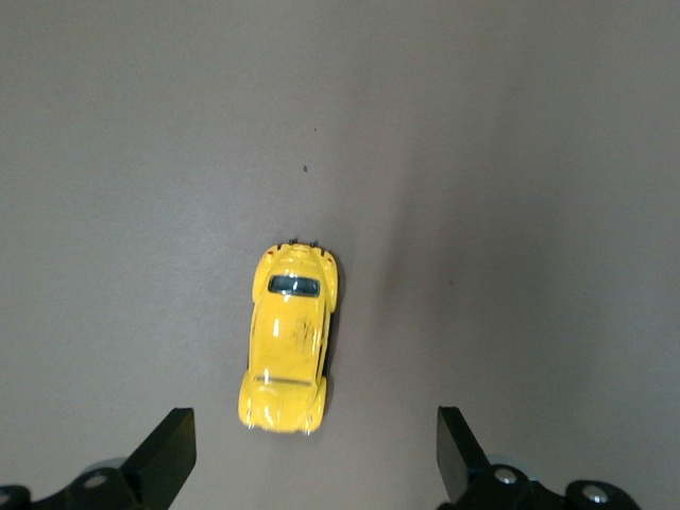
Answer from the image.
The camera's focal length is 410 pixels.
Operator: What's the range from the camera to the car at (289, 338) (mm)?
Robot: around 207 millimetres
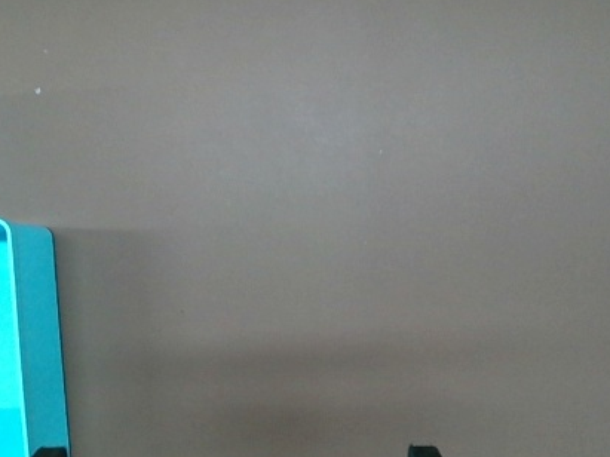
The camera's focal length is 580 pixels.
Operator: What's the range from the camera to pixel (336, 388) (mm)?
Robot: around 598 millimetres
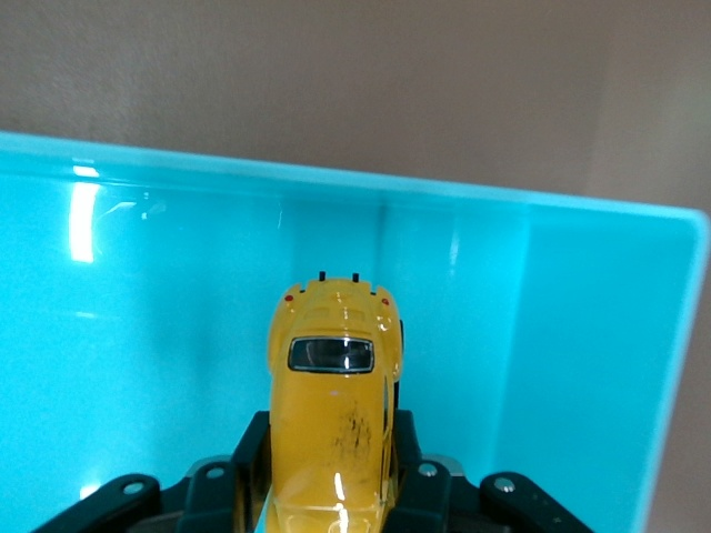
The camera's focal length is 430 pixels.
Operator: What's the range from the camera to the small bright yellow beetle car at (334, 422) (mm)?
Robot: around 127 millimetres
